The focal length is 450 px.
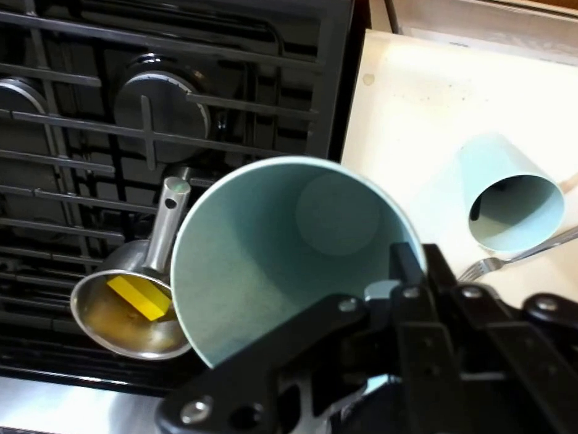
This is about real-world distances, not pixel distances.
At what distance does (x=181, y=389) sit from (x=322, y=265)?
16.9 centimetres

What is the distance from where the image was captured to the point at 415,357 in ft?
0.298

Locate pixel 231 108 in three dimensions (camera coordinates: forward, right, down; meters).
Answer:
(0.522, -0.063, -0.122)

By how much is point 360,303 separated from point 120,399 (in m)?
0.689

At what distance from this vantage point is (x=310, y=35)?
45.5 centimetres

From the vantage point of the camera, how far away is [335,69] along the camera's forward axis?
449 mm

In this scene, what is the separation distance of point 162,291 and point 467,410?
577 millimetres

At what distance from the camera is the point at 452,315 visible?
4.78 inches

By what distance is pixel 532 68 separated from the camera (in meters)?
0.447

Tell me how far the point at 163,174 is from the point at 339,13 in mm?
285

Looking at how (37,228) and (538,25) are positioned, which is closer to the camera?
(37,228)

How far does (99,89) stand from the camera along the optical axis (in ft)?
1.710

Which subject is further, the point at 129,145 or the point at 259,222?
the point at 129,145

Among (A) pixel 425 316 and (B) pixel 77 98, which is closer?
(A) pixel 425 316

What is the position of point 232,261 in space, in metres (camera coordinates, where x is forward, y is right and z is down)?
(0.205, -0.025, 0.020)

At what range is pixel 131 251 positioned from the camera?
582mm

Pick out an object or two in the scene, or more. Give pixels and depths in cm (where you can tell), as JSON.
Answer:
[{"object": "fork", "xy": [552, 243]}, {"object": "saucepan", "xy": [127, 258], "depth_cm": 56.5}, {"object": "counter", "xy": [417, 114], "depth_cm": 49.1}, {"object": "yellow block", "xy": [139, 296], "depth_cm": 60.8}, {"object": "matching tumbler", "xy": [510, 199], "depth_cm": 47.3}, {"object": "stove", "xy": [334, 70], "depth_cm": 45.0}]

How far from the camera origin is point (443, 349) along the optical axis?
9.3 cm
